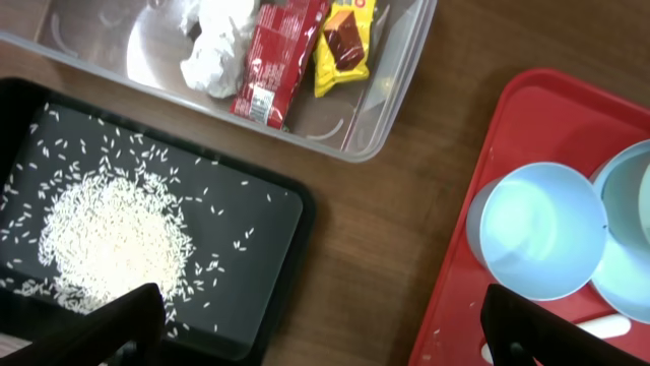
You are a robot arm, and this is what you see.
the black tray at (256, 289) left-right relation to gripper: left
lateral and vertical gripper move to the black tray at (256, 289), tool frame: 6.3 centimetres to the left, then 14.6 centimetres down
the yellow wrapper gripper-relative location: 1.5 centimetres to the right, then 6.0 centimetres up, then 22.0 centimetres forward
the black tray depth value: 30.1 centimetres
